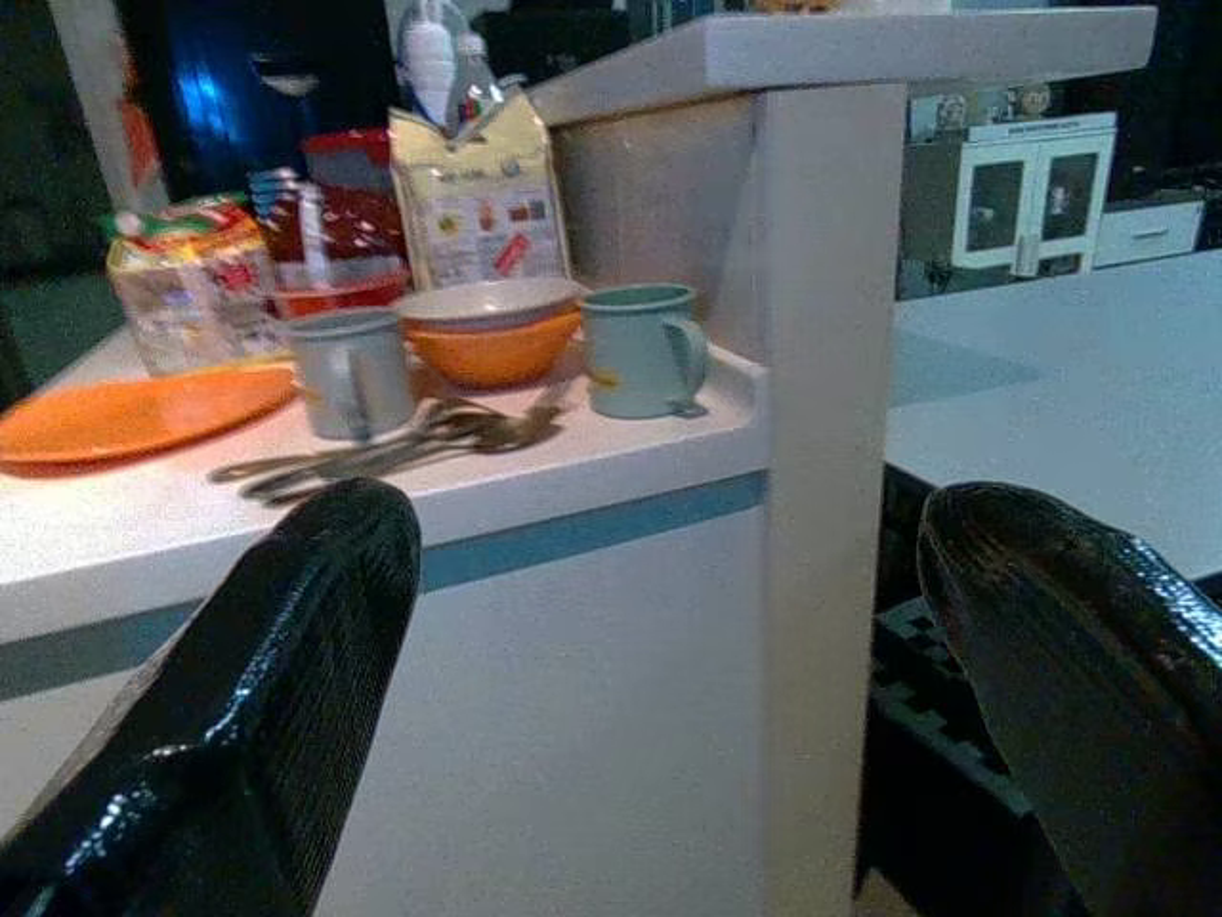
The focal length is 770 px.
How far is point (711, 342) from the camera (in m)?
0.570
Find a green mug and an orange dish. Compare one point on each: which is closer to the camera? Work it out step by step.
Green mug: at (646, 352), depth: about 52.5 cm
Orange dish: at (503, 358), depth: about 59.5 cm
Compare the depths: 52.5 < 59.5
Closer: green mug
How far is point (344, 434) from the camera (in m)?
0.533
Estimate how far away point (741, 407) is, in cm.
51.8
